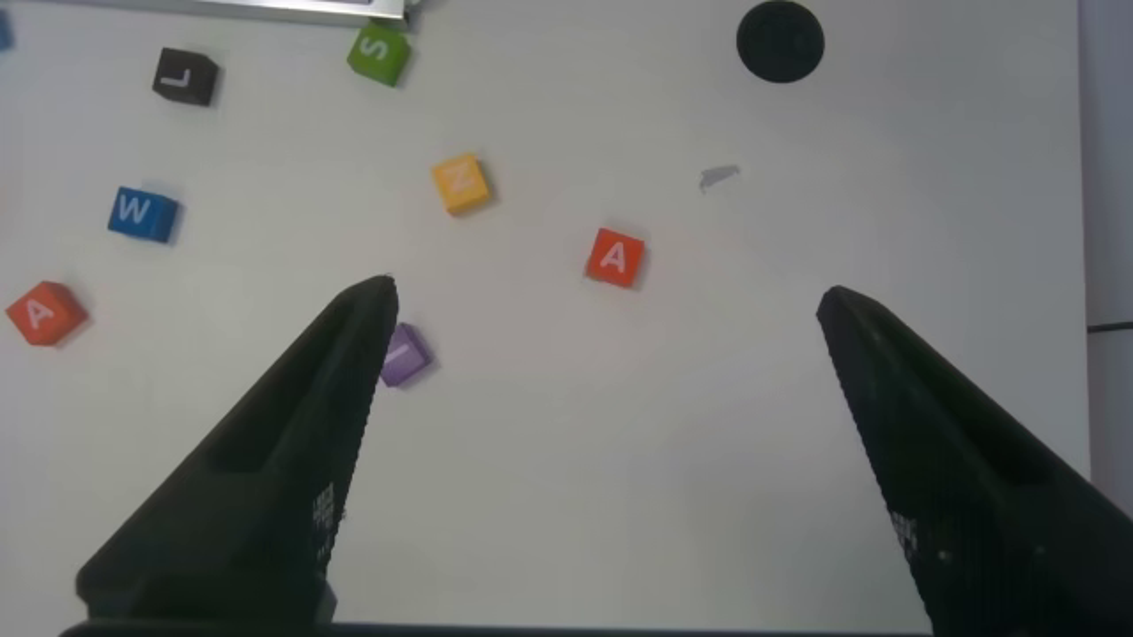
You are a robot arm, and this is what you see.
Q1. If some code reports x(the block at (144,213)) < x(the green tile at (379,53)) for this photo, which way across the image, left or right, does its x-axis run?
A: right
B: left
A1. A

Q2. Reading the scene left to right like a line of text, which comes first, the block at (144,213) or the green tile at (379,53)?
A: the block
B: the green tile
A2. A

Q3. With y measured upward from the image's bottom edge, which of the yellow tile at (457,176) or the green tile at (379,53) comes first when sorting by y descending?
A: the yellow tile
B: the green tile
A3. B

